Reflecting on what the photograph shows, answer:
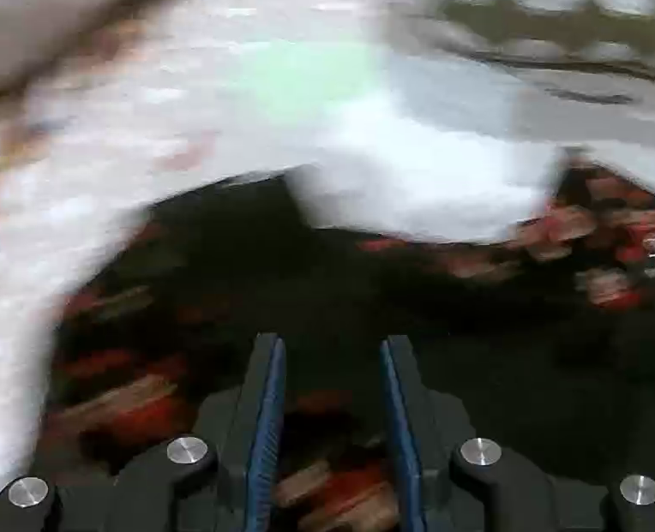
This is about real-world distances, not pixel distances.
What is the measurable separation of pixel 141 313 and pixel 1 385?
107 mm

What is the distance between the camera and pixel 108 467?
155mm

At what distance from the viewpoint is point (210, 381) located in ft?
0.587

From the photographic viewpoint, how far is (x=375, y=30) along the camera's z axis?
0.336 m

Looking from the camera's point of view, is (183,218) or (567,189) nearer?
(183,218)

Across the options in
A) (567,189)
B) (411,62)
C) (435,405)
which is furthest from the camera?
(411,62)

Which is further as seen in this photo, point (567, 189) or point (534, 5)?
point (534, 5)

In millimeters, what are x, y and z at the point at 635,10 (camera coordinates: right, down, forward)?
(189, -150, 252)

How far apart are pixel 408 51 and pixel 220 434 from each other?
302mm

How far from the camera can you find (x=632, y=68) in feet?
0.951

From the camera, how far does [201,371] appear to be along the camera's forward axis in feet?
0.588

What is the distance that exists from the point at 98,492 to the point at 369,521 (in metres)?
0.109

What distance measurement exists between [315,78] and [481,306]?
0.183 m

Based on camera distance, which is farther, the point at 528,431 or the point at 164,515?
the point at 528,431

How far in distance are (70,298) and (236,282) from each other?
0.206 ft

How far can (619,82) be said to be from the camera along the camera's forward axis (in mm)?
309

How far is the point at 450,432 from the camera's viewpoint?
89 millimetres

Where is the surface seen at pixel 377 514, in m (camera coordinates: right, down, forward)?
(0.016, 0.084, 0.162)

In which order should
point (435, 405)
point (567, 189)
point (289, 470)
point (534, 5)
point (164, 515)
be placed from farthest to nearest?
point (534, 5), point (567, 189), point (289, 470), point (435, 405), point (164, 515)

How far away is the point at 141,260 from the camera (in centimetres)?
17.7

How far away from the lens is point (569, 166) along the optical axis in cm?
22.8

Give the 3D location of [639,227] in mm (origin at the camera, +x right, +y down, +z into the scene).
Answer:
(158, -16, 233)

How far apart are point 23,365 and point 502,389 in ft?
0.695
